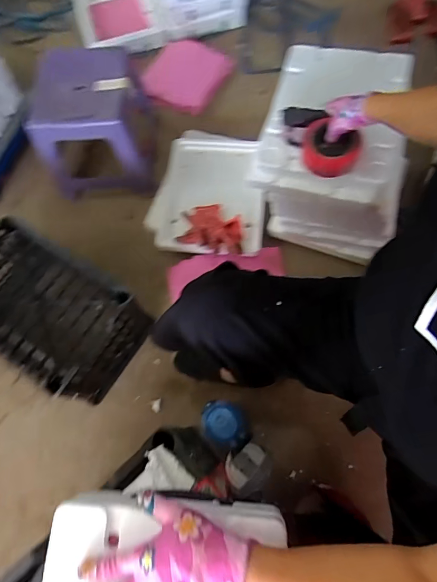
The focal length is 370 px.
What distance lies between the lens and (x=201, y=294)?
1.673 ft

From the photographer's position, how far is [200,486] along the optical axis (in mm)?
520

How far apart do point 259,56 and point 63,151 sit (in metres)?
0.746

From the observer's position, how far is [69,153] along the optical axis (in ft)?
3.008

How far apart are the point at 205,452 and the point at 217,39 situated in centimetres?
133.0

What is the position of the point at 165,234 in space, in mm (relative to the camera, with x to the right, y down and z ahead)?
(-143, -152, 990)

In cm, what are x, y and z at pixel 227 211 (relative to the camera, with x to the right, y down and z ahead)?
(2.4, -21.5, 99.3)

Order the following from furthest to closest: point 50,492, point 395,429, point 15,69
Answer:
point 15,69
point 50,492
point 395,429

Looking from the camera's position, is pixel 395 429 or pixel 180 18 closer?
pixel 395 429

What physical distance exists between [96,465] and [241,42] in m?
1.393

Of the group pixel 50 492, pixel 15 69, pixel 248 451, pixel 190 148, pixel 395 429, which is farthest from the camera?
pixel 15 69

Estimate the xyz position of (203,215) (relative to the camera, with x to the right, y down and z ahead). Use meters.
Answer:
(-0.040, -0.200, 0.975)

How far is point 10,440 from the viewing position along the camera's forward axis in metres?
0.840

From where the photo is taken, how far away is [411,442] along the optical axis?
34.8 cm

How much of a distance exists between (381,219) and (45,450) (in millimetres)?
911

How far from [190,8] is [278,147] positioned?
779 mm

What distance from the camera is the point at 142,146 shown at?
39.97 inches

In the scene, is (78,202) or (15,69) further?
(15,69)

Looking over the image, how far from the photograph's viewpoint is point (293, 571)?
33.3 centimetres

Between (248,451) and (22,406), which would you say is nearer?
(248,451)

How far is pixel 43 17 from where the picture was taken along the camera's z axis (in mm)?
1424

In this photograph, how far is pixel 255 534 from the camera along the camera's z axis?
0.384 metres

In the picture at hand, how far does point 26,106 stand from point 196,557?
1311mm
